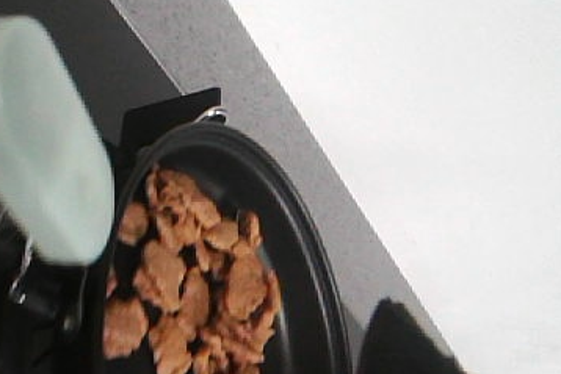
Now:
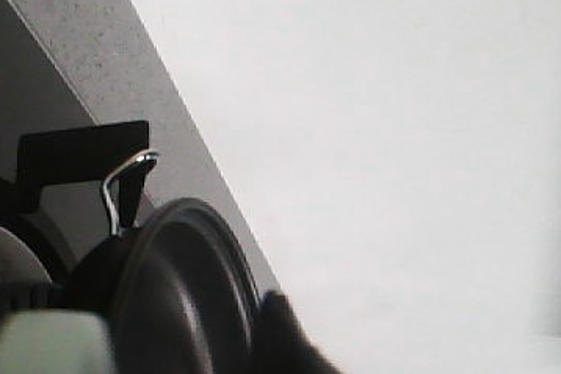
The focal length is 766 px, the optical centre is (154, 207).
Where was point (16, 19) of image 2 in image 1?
[129, 31]
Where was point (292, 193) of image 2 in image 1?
[425, 213]
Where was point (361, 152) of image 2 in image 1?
[486, 164]
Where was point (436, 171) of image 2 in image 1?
out of view
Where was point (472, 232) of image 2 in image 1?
out of view
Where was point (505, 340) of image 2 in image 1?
out of view
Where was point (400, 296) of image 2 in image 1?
out of view
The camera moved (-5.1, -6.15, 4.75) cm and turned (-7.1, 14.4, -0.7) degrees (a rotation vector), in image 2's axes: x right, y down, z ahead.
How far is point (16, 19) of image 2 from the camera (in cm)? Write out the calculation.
Match in image 1: (129, 31)
Lens distortion: small
Without the rotation = (129, 31) rotated by (7.1, -14.4, 0.7) degrees = (-72, -84)
Shift in y = -84 - 19 = -103 px
Pixels from centre = -84 - 207 = -291 px
Depth = (focal length · move down - pixels from centre · move ahead) / shift = (766 · (-6.15) - (-291) · 4.75) / (-103) = (-4710.9 - (-1382.25)) / (-103) = -3328.65 / (-103) = 32.3 cm
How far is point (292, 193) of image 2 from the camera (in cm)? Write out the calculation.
Match in image 1: (425, 213)
Lens distortion: small
Without the rotation = (425, 213) rotated by (7.1, -14.4, 0.7) degrees = (223, 121)
Shift in y = 121 - 193 = -72 px
Pixels from centre = 121 - 207 = -86 px
Depth = (focal length · move down - pixels from centre · move ahead) / shift = (766 · (-6.15) - (-86) · 4.75) / (-72) = (-4710.9 - (-408.5)) / (-72) = -4302.4 / (-72) = 59.8 cm
